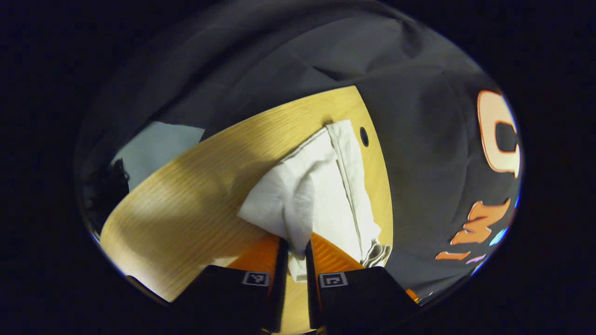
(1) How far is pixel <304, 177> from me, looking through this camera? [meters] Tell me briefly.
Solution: Pixel <304, 177> appears at a camera distance of 0.204 metres.
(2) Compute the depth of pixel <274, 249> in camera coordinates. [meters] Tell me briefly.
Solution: From where the picture was taken, pixel <274, 249> is about 0.101 metres away.
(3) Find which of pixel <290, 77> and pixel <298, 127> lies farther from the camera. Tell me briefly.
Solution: Checking pixel <290, 77> against pixel <298, 127>, the farther from the camera turns out to be pixel <290, 77>.
